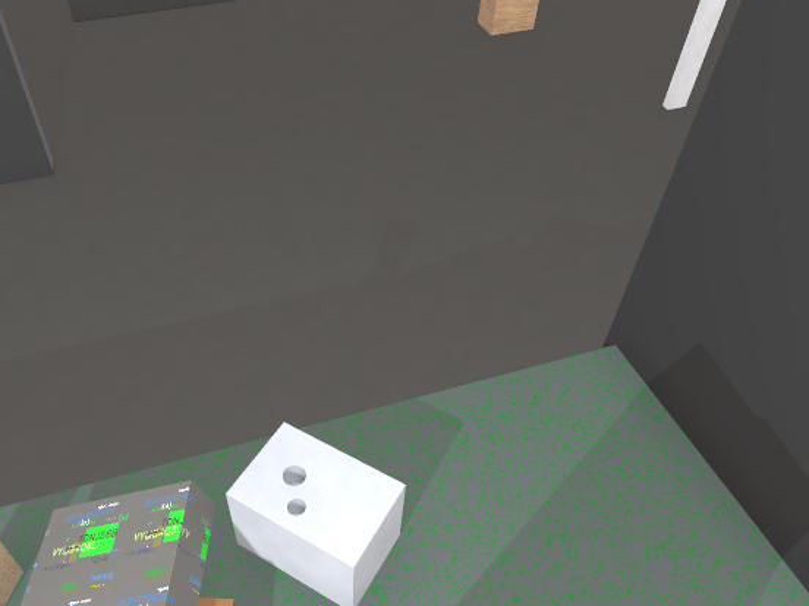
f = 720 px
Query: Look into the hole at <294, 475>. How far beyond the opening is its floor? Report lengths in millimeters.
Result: 21
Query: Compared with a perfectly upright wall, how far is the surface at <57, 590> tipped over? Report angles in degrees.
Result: 66
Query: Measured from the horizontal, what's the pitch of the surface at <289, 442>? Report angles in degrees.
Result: 0
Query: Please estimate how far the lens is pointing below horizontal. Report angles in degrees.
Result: 45
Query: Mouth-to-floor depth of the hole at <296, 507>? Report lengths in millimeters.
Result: 18
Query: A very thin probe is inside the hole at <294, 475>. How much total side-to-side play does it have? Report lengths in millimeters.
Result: 14
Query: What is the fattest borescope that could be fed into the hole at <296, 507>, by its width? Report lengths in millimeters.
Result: 11
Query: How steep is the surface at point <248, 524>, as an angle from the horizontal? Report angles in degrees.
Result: 90
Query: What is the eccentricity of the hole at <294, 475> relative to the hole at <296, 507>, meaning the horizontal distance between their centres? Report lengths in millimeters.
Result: 21
